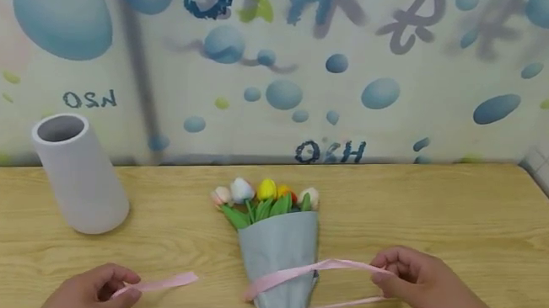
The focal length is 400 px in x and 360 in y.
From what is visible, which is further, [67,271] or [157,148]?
[157,148]

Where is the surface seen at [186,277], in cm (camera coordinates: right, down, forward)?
(-12.2, 19.2, 53.8)

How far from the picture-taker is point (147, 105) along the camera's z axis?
62.3cm

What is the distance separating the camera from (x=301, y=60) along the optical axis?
610mm

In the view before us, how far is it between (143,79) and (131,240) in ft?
0.881

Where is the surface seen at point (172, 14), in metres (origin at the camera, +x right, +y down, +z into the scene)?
(-0.135, -0.204, 0.533)

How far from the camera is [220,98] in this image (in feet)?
2.123

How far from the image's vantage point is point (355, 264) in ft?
1.668

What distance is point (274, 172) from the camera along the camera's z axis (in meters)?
0.734

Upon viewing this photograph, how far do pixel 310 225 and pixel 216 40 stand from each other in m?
0.325

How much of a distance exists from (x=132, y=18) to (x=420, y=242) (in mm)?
544

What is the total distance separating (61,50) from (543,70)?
26.86 inches

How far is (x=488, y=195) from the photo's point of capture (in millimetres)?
707

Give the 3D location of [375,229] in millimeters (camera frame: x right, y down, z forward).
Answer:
(158, 133, 640)

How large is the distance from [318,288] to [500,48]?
0.454 m

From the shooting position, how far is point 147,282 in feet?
1.710

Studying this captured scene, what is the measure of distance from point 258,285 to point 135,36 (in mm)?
403

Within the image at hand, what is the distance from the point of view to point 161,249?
0.570 meters

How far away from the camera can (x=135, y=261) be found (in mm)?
546
